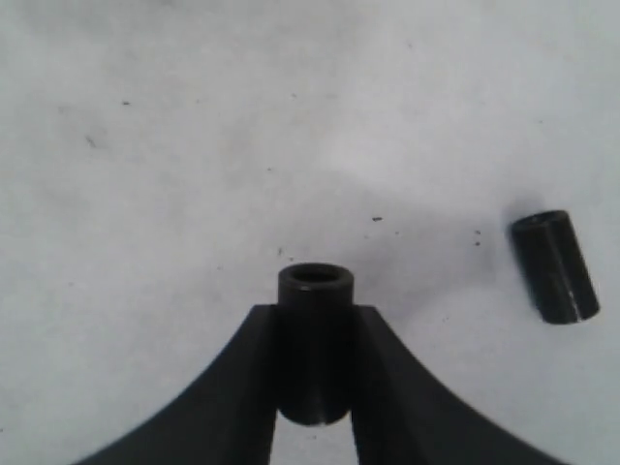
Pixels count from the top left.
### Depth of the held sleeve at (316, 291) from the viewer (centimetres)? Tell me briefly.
Approximately 10.5 centimetres.

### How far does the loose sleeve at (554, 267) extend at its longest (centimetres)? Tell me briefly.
That's around 4.0 centimetres.

